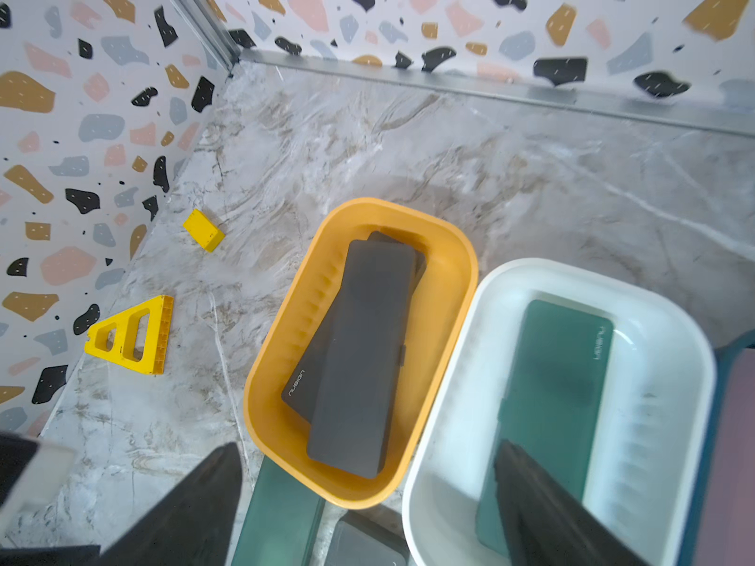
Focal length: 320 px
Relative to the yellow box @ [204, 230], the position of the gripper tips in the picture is lower.
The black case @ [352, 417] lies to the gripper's left.
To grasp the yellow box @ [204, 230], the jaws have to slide left.
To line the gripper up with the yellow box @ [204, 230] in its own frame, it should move 232 millimetres left and 50 millimetres down.
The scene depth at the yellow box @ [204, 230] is 441 millimetres.
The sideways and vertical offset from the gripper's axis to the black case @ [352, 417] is 16 millimetres left and 139 millimetres down.
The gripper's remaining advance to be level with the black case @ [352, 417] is 140 millimetres.
